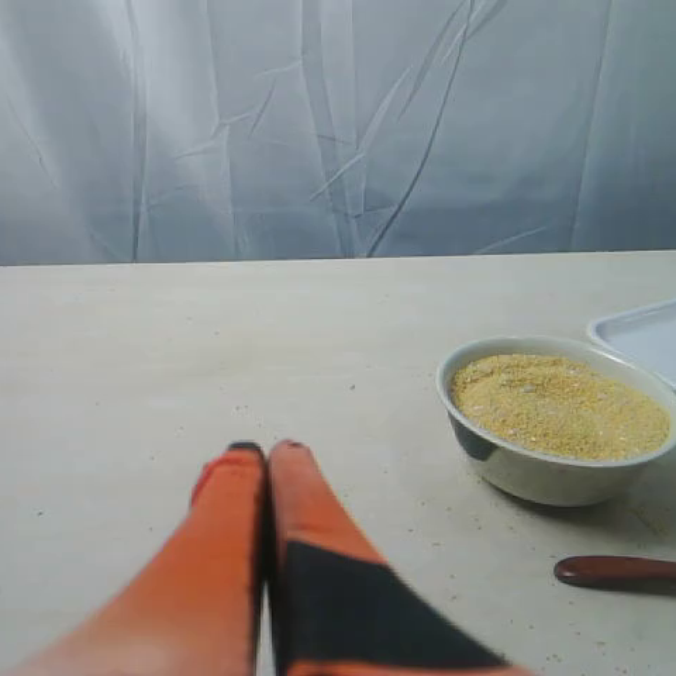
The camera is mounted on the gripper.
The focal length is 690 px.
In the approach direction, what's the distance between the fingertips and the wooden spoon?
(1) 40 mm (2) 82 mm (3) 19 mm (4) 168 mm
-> (4) 168 mm
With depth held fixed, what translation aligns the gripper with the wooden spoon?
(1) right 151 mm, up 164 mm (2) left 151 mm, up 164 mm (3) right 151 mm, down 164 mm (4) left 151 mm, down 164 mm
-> (3) right 151 mm, down 164 mm
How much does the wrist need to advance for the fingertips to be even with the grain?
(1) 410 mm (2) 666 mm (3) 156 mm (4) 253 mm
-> (4) 253 mm
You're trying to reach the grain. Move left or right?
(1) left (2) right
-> (2) right
